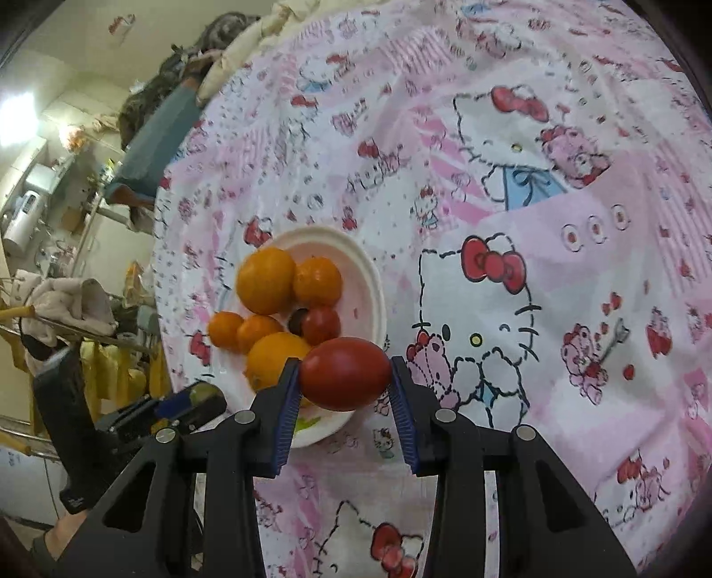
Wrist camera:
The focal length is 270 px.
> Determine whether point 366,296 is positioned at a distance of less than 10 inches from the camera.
Yep.
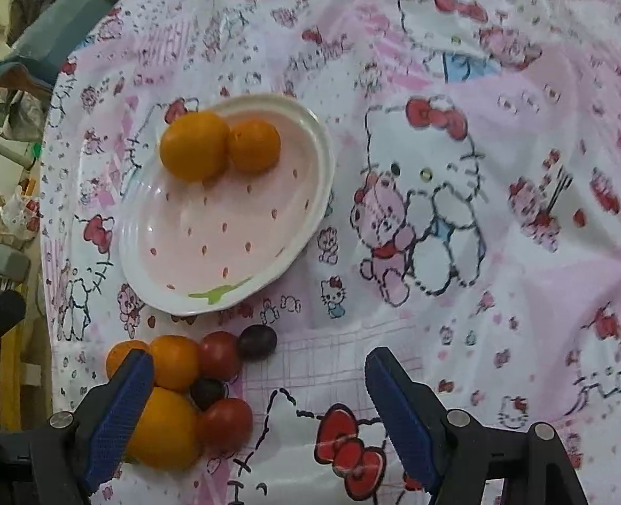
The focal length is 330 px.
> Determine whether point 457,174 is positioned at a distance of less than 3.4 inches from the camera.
Nope.
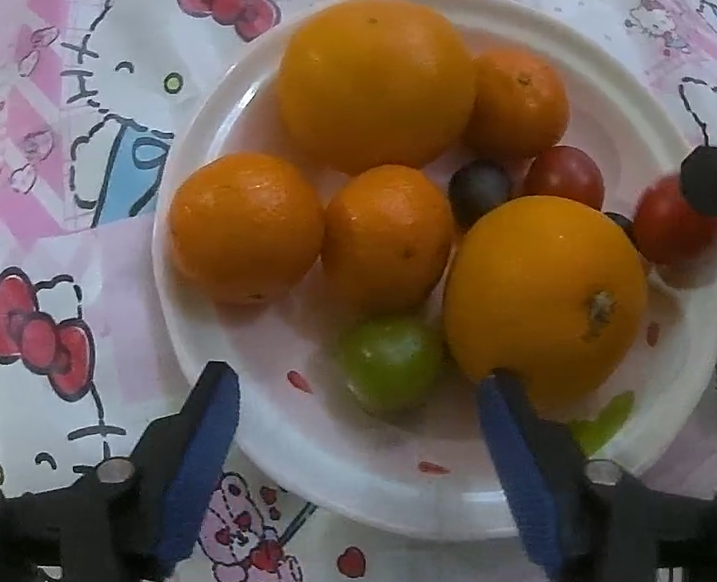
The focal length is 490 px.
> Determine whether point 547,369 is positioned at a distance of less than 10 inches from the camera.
Yep.
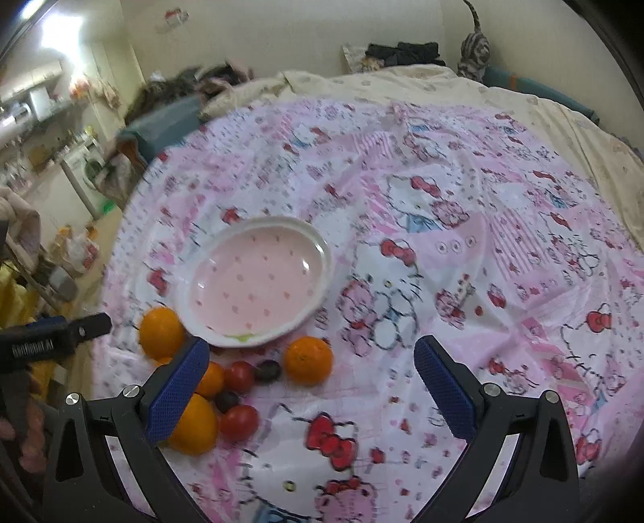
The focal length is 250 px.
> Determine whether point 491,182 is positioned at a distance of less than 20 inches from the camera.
Yep.
